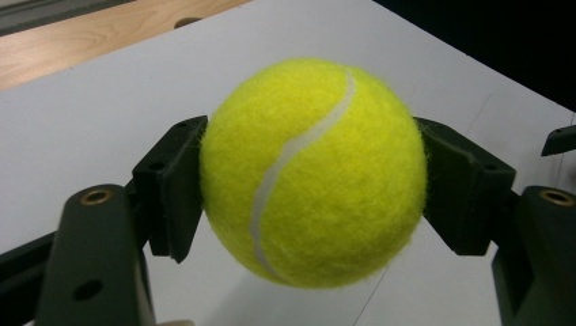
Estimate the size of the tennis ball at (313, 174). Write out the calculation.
Actual size ≈ 6.6 cm
Opposite edges: (313, 59), (313, 287)
Apparent size = 287 − 59 = 228 px
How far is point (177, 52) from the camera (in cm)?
29.4
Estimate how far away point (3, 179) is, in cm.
18.8
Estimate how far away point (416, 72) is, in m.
0.358
